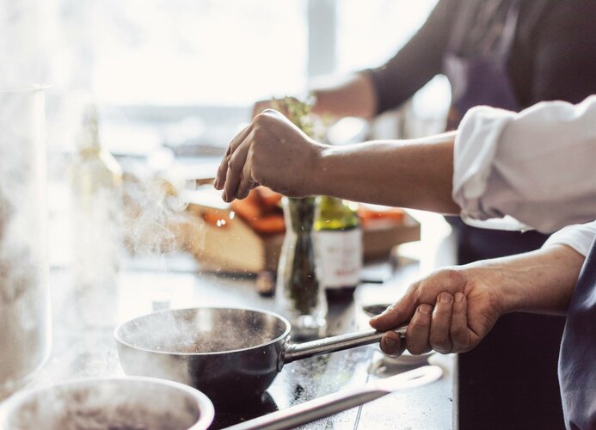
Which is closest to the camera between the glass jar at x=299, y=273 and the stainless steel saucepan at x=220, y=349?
The stainless steel saucepan.

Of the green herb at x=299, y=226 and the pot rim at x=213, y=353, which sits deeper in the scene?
The green herb.

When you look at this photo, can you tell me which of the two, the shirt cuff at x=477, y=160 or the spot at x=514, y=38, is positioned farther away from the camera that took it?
The spot at x=514, y=38.

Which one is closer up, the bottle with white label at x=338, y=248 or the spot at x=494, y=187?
The spot at x=494, y=187.

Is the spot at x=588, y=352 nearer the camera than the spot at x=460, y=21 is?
Yes.

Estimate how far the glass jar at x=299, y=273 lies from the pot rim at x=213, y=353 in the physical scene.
~0.4 m.

